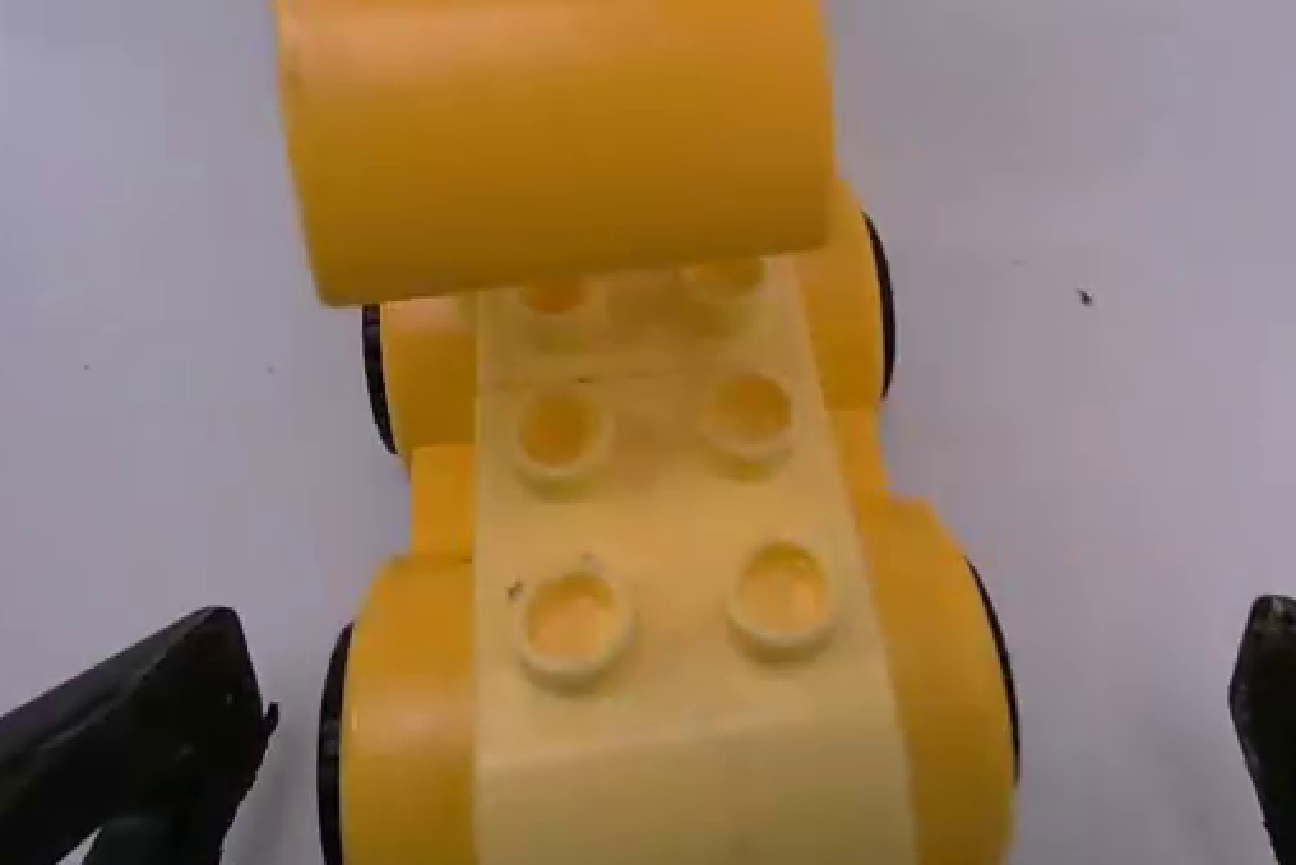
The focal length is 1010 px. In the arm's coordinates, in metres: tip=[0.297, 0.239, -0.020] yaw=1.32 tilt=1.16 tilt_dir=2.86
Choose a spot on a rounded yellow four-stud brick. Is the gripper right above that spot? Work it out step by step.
Rounded yellow four-stud brick: at (547, 52)
Where the gripper would land: (747, 659)
Offset right in the picture ≈ -0.015 m
Offset up in the picture ≈ 0.014 m
Picture right, in the arm's axes = (cos(yaw), sin(yaw)) = (cos(1.32), sin(1.32)) = (0.248, 0.969)
Picture up, in the arm's axes = (-sin(yaw), cos(yaw)) = (-0.969, 0.248)
Move = offset right × picture right + offset up × picture up = -0.015 × (0.248, 0.969) + 0.014 × (-0.969, 0.248) = (-0.017, -0.011) m
Target = tip + move = (0.297, 0.239) + (-0.017, -0.011) = (0.280, 0.228) m
Distance to move = √((-0.017)² + (-0.011)²) = 0.02025 m
Lined up (within 0.02 m)? 0.02025 ≥ 0.02, so no
